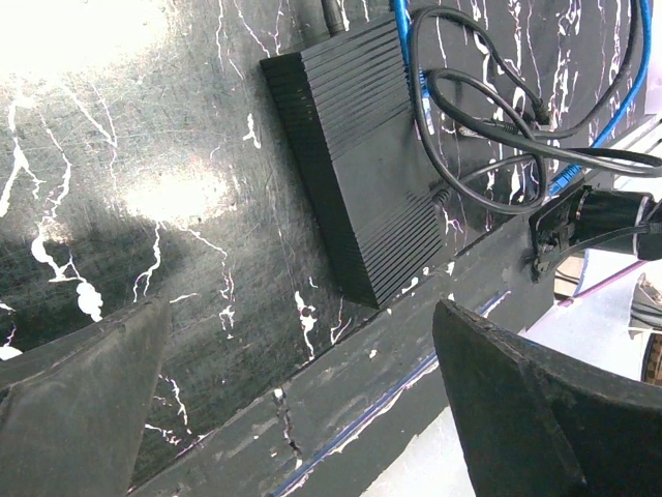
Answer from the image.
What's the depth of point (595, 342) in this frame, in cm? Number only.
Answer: 62.6
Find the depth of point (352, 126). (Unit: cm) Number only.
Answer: 21.7
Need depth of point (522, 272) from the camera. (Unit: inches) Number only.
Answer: 17.1
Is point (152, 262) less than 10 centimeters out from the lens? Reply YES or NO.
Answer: NO
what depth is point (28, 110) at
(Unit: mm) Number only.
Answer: 145
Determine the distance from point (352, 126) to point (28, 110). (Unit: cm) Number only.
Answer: 13.4
